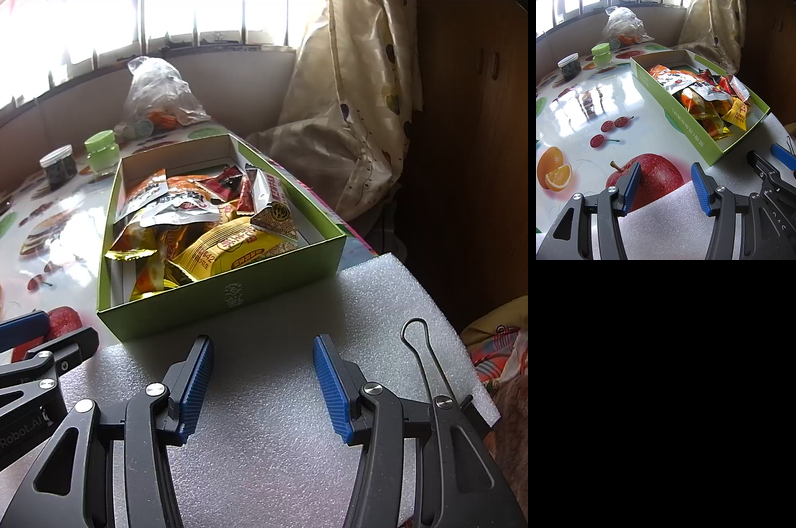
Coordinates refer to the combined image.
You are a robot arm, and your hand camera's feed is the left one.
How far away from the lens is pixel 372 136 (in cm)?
49.1

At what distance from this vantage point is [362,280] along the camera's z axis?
0.510 feet

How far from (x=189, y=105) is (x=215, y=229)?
1.485 ft

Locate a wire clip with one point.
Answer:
[421, 353]

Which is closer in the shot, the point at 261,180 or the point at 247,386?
the point at 247,386

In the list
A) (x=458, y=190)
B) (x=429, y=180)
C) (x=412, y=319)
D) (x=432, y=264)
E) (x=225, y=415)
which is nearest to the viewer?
(x=225, y=415)

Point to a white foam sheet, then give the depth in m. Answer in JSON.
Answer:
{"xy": [282, 406], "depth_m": 0.104}

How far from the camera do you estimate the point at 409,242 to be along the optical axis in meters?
0.739

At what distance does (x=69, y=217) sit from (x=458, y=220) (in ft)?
2.979

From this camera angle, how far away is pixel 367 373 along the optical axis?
0.112 meters

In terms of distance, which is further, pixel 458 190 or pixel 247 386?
pixel 458 190

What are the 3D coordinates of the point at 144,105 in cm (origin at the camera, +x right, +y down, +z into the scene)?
(-26.0, -35.3, 42.4)

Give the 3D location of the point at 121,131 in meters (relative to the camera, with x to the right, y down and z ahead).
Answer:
(-0.328, -0.313, 0.451)

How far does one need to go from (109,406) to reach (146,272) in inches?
3.69

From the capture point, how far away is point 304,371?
0.116 meters

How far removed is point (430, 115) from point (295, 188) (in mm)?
699

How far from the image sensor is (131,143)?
456 mm

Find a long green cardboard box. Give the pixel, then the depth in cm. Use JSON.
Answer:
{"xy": [222, 293], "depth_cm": 13.0}

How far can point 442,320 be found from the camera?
129 millimetres

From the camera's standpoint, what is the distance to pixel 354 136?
1.744 ft
